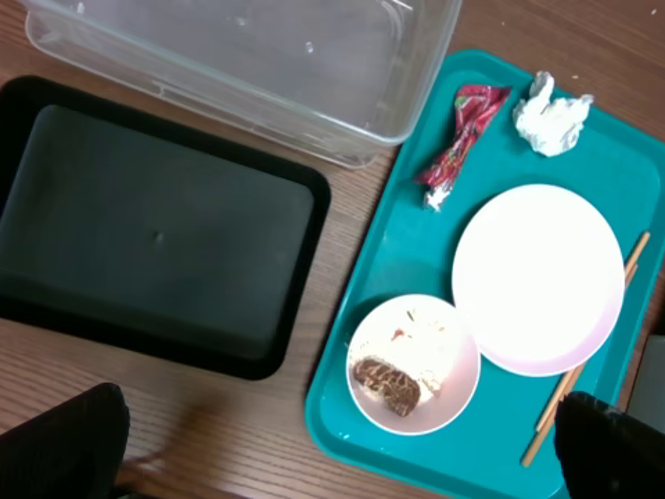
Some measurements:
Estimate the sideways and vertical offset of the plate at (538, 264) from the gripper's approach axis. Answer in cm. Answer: right 19.7 centimeters and down 14.0 centimeters
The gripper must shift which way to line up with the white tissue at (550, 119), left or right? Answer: right
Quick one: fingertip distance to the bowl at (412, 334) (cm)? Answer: around 33.1 centimeters
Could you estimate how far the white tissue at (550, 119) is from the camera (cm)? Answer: around 42.9 centimeters
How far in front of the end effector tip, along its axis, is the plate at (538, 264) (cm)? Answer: around 33.2 centimeters
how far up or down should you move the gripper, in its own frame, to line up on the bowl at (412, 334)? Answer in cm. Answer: down 18.1 centimeters
